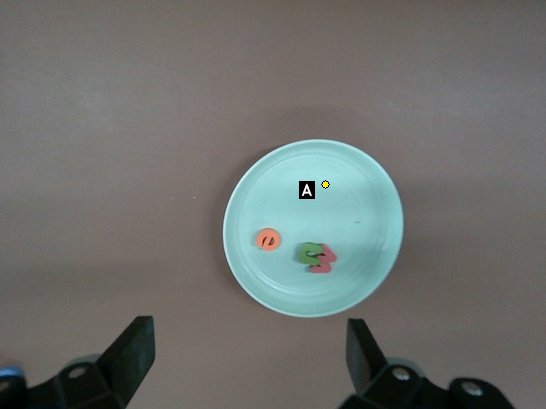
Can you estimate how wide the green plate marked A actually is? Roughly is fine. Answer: 20 cm
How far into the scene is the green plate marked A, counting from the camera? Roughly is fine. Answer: 37 cm
